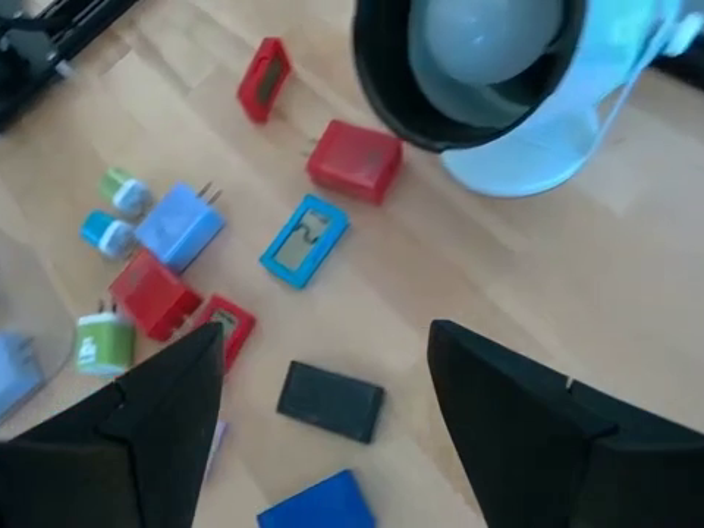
Could you tell me the width of the red block @ (355,159)? -> 61 millimeters
